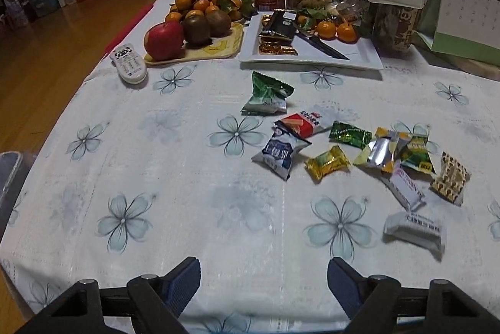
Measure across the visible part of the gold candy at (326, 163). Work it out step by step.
Actual span ≈ 4.9 cm
Opposite edges: (309, 172), (344, 154)
Span in the image = sqrt((344 - 309)^2 + (172 - 154)^2) = 39 px
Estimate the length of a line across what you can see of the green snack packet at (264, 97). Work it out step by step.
Actual span ≈ 5.0 cm
Opposite edges: (252, 94), (286, 104)
Span in the image = sqrt((286 - 252)^2 + (104 - 94)^2) = 35 px
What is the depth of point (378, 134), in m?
0.35
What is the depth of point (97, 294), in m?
0.08
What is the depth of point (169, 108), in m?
0.41
